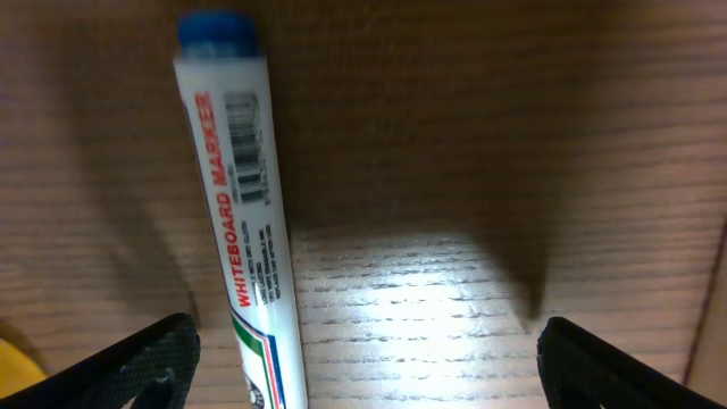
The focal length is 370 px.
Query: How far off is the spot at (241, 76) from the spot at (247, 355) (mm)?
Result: About 61 millimeters, straight-line.
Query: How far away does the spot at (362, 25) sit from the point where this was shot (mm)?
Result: It's roughly 73 millimeters from the lens.
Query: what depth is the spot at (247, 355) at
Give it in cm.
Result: Around 9 centimeters.
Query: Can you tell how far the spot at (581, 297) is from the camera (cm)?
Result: Roughly 10 centimeters.
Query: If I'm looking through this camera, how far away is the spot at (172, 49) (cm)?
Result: Close to 7 centimeters.
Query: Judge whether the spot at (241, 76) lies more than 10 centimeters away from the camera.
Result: No
